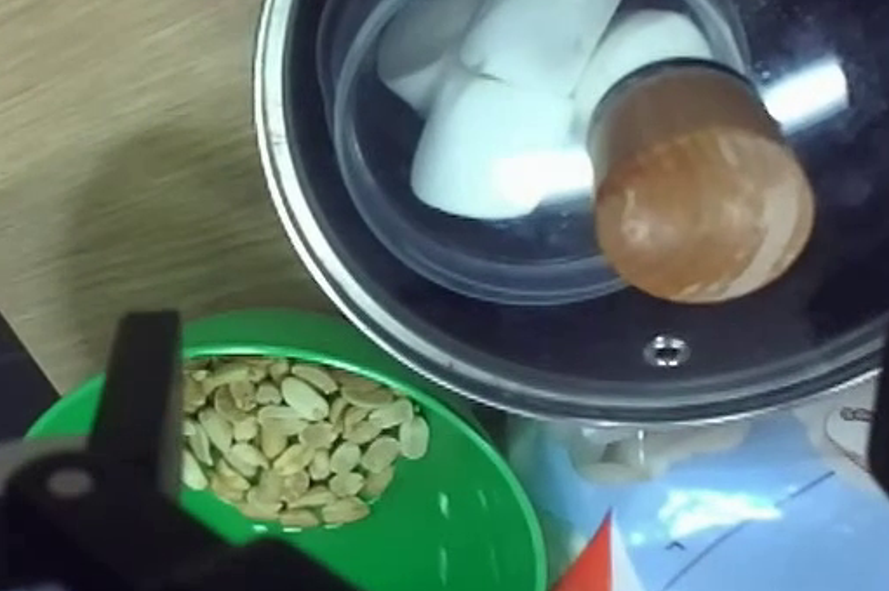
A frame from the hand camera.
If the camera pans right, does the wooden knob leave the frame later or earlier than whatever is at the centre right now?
later
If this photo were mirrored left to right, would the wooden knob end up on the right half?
no
